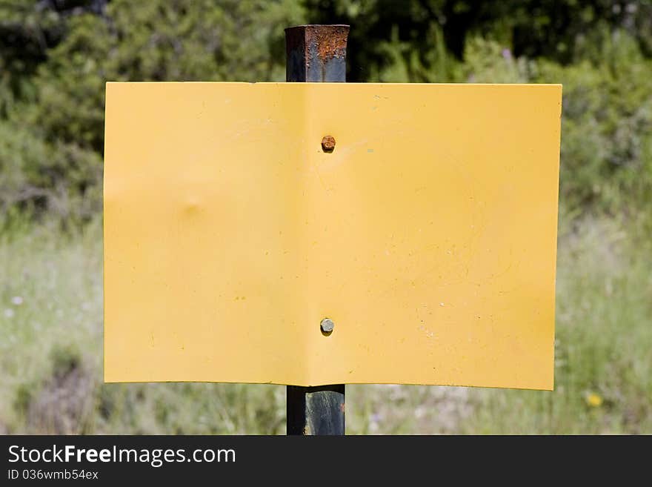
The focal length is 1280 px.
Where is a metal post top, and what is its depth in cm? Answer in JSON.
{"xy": [318, 26], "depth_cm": 124.0}
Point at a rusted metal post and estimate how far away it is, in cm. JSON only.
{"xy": [315, 67], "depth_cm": 123.8}
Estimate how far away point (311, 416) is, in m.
1.27
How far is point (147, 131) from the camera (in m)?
1.20
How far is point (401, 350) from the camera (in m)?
1.22
